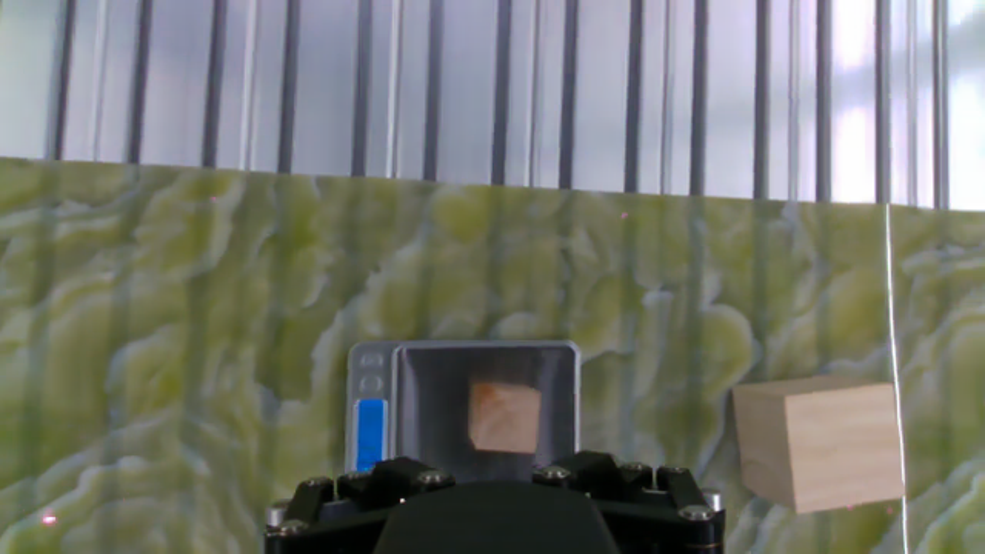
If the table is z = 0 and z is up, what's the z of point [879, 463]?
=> 2.2in
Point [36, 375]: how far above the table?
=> 0.0in
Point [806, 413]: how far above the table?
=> 2.3in
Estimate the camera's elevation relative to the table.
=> 15.6in
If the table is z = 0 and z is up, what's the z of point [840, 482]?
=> 2.2in
